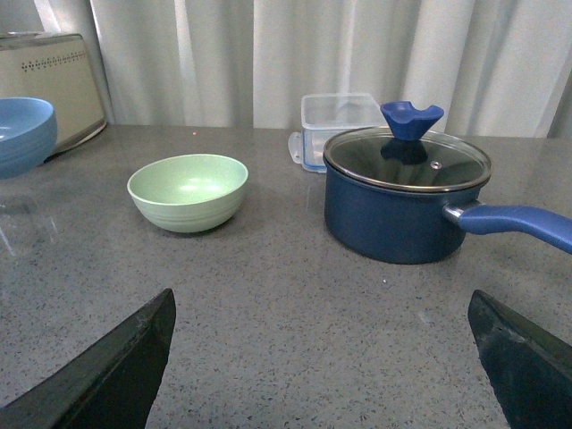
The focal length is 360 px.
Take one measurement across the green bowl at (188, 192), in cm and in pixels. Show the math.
True size ≈ 12.7 cm
Edges: (130, 193), (245, 193)
Size in the image = 245 - 130 = 115 px
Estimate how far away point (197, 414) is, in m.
0.231
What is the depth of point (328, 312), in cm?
30.7
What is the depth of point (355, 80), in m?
0.687
